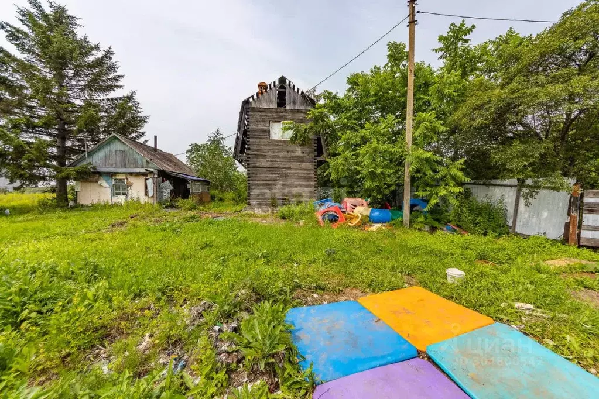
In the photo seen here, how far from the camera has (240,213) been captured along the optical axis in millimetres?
12211

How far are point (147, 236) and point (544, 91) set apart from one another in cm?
1107

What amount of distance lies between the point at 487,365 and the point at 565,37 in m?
8.52

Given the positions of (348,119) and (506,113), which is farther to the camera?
(348,119)

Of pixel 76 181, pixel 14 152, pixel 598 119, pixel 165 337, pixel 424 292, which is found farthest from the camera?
pixel 76 181

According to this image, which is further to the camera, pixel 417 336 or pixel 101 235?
pixel 101 235

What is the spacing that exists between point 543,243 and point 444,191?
2.72m

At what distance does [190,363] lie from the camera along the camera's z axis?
6.95ft

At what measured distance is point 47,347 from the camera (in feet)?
7.21

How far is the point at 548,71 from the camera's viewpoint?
636 centimetres

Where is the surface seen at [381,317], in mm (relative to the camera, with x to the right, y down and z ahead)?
(1021, 1477, 2885)

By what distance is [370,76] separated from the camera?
1263cm

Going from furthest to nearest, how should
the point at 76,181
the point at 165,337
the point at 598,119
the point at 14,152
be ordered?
1. the point at 76,181
2. the point at 14,152
3. the point at 598,119
4. the point at 165,337

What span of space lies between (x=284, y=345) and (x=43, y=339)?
96.1 inches

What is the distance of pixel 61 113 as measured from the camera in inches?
553

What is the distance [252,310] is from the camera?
9.29 feet

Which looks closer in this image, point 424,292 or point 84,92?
point 424,292

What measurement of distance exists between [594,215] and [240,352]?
8.85m

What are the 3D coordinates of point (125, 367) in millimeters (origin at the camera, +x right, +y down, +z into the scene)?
(-1546, 1491, 2059)

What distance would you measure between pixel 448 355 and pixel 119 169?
18.0m

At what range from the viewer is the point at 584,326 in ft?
8.77

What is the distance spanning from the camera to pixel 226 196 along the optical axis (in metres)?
21.3

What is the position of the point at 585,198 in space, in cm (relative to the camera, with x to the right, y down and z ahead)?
(729, -4, 591)
